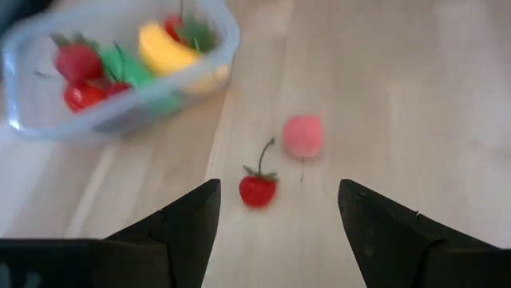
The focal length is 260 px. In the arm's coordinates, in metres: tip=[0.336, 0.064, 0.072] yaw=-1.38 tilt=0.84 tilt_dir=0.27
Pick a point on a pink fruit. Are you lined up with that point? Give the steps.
Pink fruit: pixel (303, 137)
Spot straight below the gripper: (283, 227)
Gap right in the picture ≈ 0.017 m
Gap up in the picture ≈ 0.059 m
Picture right, in the arm's axes = (cos(yaw), sin(yaw)) = (cos(-1.38), sin(-1.38)) = (0.190, -0.982)
Picture up, in the arm's axes = (-sin(yaw), cos(yaw)) = (0.982, 0.190)
Move = gap right × picture right + gap up × picture up = 0.017 × (0.190, -0.982) + 0.059 × (0.982, 0.190) = (0.061, -0.005) m
Goal = tip + move = (0.336, 0.064) + (0.061, -0.005) = (0.397, 0.059) m
Distance to move = √(0.061² + (-0.005)²) = 0.061 m
Lined up (within 0.02 m)? 0.061 ≥ 0.02, so no
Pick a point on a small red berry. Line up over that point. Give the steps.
Small red berry: pixel (259, 190)
Spot straight below the gripper: (283, 227)
Gap right in the picture ≈ -0.015 m
Gap up in the picture ≈ 0.022 m
Picture right, in the arm's axes = (cos(yaw), sin(yaw)) = (cos(-1.38), sin(-1.38)) = (0.190, -0.982)
Picture up, in the arm's axes = (-sin(yaw), cos(yaw)) = (0.982, 0.190)
Move = gap right × picture right + gap up × picture up = -0.015 × (0.190, -0.982) + 0.022 × (0.982, 0.190) = (0.019, 0.019) m
Goal = tip + move = (0.336, 0.064) + (0.019, 0.019) = (0.355, 0.083) m
Distance to move = √(0.019² + 0.019²) = 0.027 m
Lined up already (within 0.02 m)? 0.027 ≥ 0.02, so no
